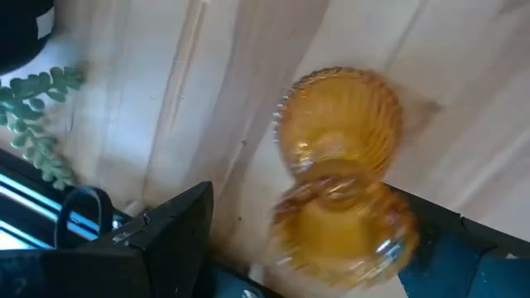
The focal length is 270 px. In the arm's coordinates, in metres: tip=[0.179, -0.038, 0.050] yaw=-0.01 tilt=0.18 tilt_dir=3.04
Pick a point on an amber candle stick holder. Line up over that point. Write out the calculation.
Amber candle stick holder: pixel (343, 141)
Where the gripper would land: (301, 150)
Error right in the picture ≈ 0.020 m
Error up in the picture ≈ 0.020 m
Picture right, in the arm's axes = (cos(yaw), sin(yaw)) = (cos(-0.01), sin(-0.01)) = (1.000, -0.010)
Picture up, in the arm's axes = (-sin(yaw), cos(yaw)) = (0.010, 1.000)
Move = error right · picture right + error up · picture up = 0.020 · (1.000, -0.010) + 0.020 · (0.010, 1.000) = (0.020, 0.020) m
New position = tip + move = (0.179, -0.038) + (0.020, 0.020) = (0.199, -0.018) m
Length of the move = √(0.020² + 0.020²) = 0.028 m
Lined up before moving (within 0.02 m)? 0.028 ≥ 0.02, so no
